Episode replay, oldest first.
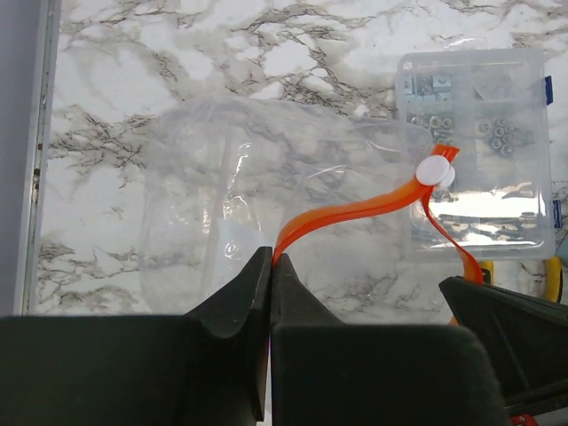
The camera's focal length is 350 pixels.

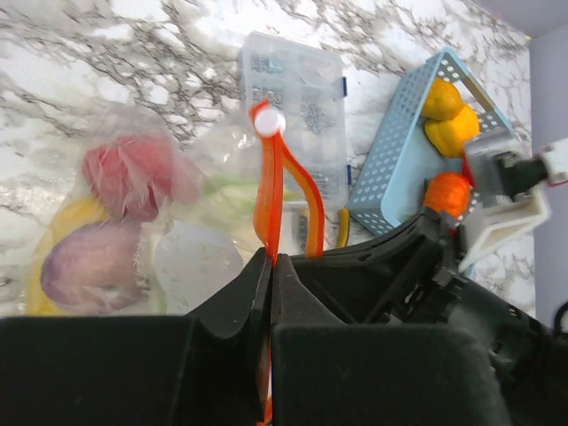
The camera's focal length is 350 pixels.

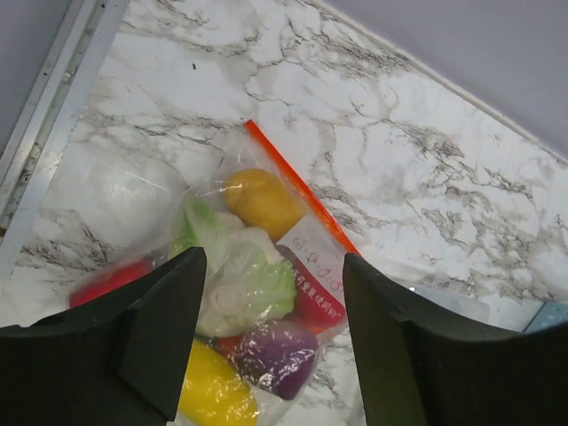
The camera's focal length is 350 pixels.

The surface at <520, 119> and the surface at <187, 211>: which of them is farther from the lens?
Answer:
surface at <520, 119>
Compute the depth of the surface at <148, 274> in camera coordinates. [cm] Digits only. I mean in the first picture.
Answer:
37.6
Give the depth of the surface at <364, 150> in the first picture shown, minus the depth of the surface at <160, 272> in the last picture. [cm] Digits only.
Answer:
25.9
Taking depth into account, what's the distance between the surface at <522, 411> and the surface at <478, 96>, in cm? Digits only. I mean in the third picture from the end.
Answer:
27.9
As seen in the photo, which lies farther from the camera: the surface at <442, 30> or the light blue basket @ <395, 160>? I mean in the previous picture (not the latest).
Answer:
surface at <442, 30>
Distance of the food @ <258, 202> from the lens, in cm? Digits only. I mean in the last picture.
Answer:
31.6
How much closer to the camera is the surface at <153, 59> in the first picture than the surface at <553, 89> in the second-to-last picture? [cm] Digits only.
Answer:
39.8
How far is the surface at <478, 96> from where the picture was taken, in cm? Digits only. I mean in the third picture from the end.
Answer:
33.7
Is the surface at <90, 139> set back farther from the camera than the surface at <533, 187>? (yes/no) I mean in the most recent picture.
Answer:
No.
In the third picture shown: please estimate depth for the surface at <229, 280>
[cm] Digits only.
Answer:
28.2
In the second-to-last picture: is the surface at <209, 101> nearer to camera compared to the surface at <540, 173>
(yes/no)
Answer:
No.
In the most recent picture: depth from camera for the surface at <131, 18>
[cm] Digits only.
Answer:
33.7
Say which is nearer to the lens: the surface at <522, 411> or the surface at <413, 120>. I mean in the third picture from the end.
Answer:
surface at <522, 411>
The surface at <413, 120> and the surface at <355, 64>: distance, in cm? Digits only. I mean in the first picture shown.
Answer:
8.7
